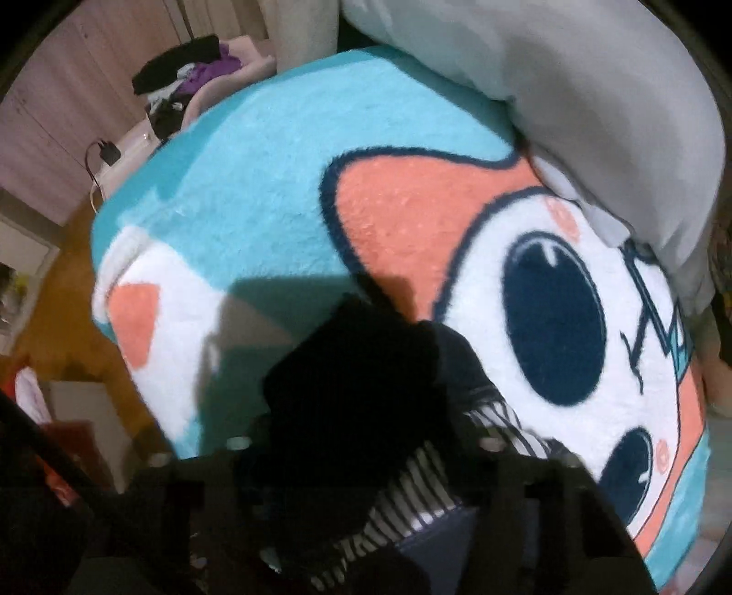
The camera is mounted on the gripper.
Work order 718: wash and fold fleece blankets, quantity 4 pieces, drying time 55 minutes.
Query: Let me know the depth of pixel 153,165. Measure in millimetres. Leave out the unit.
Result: 142
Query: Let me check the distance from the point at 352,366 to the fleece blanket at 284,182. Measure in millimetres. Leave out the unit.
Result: 105
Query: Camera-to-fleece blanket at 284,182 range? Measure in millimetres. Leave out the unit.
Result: 136
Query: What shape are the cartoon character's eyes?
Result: Oval
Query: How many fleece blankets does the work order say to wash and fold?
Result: The work order lists 4 pieces.
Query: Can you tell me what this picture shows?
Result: Dark and striped fabric lies on a bright blanket with a big-eyed cartoon face, with a pale pillow at the top and a dark gripper along the bottom edge.
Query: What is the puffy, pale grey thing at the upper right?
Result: It looks like a pillow.
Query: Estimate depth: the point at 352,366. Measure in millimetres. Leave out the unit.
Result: 103
